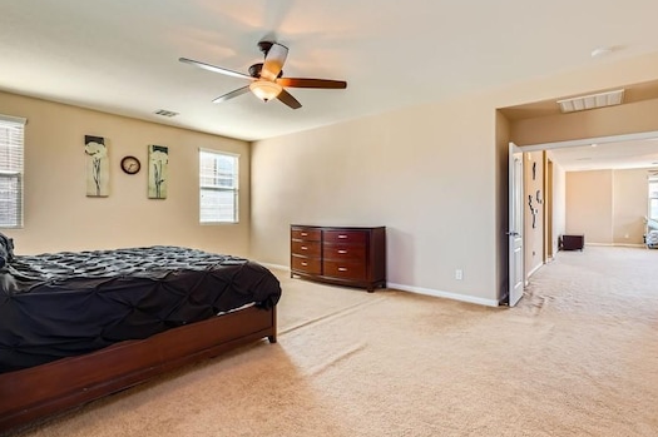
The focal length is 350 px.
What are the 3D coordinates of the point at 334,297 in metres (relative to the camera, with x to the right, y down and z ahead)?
(0.06, 1.03, 4.56)

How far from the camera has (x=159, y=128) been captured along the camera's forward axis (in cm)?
557

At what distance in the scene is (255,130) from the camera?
20.0ft

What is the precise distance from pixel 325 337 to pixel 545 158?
6.70m

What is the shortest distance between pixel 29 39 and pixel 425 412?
13.5 ft

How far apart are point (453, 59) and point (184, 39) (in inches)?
95.7

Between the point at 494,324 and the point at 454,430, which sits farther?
the point at 494,324

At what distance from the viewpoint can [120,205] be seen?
5132mm

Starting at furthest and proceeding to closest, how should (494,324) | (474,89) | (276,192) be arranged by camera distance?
(276,192), (474,89), (494,324)

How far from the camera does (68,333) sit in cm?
185

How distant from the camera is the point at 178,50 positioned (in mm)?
3056

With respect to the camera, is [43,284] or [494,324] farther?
[494,324]

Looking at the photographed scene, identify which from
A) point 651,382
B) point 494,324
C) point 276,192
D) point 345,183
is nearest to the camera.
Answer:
point 651,382

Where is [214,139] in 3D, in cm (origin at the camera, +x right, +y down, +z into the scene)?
(-213, -147, 640)

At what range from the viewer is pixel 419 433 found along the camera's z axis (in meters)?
1.83

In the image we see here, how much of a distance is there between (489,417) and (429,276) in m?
2.79

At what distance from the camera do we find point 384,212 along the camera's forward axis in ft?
16.9

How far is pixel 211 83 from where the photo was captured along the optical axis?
12.6ft

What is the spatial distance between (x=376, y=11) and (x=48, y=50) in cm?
292

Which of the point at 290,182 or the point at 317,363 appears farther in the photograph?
the point at 290,182

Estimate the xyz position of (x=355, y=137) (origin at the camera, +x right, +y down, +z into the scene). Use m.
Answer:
(0.40, -1.28, 5.44)

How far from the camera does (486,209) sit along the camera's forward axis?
4.21m

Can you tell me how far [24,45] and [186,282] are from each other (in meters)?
2.62
